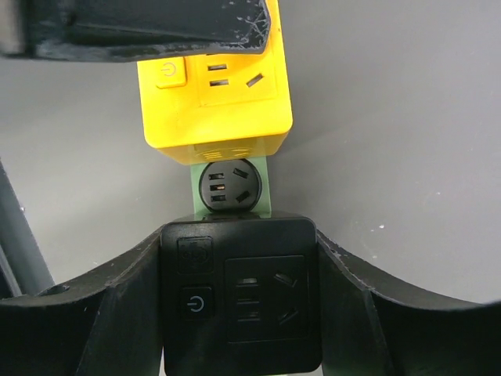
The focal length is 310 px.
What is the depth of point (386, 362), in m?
0.066
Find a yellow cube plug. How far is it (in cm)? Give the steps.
Pixel: (215, 102)
Edge pixels: (140, 93), (286, 75)
Size in pixels = √((286 - 140)² + (93 - 75)²) = 147 px
Real size ≈ 5.8 cm
Distance from the camera = focal length × real size / size in pixels = 310 × 5.8 / 147 = 12.2 cm
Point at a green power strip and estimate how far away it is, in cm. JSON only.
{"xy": [231, 188], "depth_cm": 16.5}
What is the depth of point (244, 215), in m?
0.136
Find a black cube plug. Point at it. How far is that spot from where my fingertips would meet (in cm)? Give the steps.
Where the fingertips would meet: pixel (242, 232), depth ≈ 14.9 cm
Black cube plug: pixel (239, 305), depth ≈ 11.1 cm
Forward = object depth - fingertip depth = 11.1 - 14.9 = -3.8 cm
Right of the fingertips ≈ 0.0 cm
Down from the fingertips ≈ 2.2 cm
Distance = √(forward² + right² + down²) = √((-3.8)² + 0.0² + 2.2²) = 4.4 cm
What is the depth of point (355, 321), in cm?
8.2
